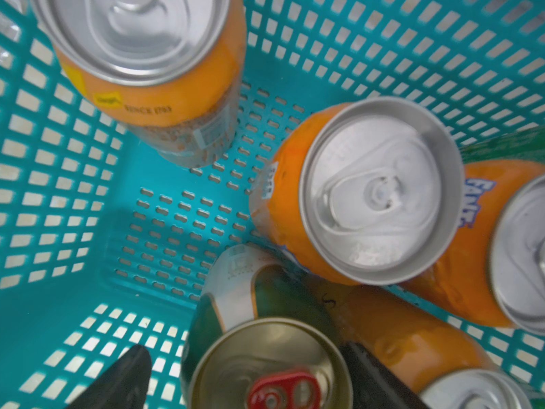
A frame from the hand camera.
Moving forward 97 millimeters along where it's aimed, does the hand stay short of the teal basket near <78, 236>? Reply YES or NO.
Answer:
NO
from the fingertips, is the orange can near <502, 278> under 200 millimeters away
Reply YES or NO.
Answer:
YES
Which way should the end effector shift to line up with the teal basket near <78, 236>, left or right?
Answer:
left
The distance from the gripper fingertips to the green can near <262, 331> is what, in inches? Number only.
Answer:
0.9
